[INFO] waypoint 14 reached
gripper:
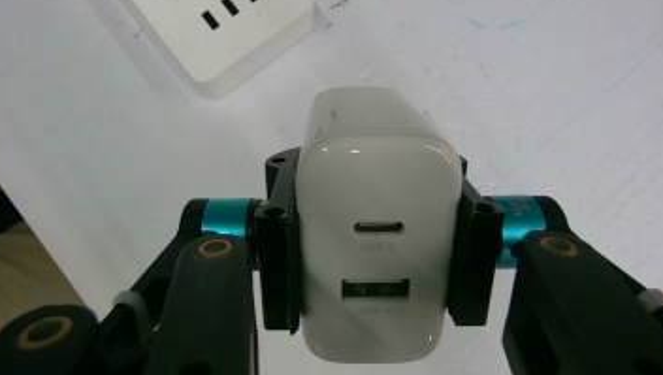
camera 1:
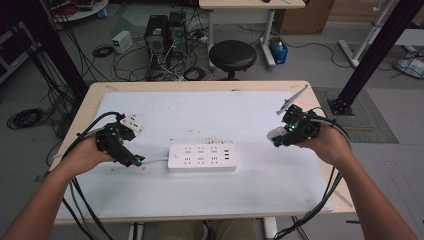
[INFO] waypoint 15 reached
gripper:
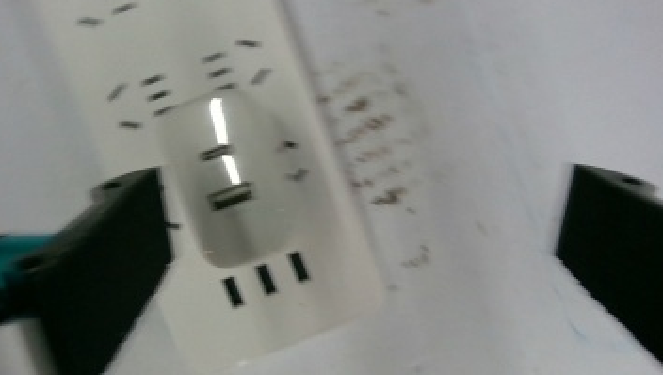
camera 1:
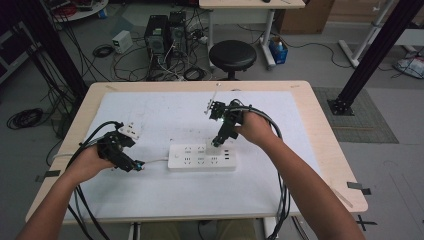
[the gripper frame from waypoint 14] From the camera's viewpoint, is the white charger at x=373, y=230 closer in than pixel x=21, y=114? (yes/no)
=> Yes.
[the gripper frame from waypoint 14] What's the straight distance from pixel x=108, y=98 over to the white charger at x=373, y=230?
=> Around 0.23 m.
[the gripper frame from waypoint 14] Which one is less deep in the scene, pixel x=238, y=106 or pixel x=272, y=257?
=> Pixel x=272, y=257.
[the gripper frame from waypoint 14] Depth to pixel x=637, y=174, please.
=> Around 0.27 m.
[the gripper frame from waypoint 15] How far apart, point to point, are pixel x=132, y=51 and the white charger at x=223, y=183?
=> Around 0.06 m.
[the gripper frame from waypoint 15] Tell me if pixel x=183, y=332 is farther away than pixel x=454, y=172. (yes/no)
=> No.
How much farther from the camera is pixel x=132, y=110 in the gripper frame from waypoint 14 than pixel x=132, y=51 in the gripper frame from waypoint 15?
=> 0.10 m.
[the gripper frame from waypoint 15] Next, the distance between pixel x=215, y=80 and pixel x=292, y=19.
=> Around 0.05 m.
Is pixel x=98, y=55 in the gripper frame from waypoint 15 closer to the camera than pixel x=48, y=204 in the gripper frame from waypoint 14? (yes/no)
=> Yes.
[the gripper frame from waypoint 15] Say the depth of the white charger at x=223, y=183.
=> Around 0.16 m.
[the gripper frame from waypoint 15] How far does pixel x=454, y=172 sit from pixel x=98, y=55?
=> Around 0.16 m.
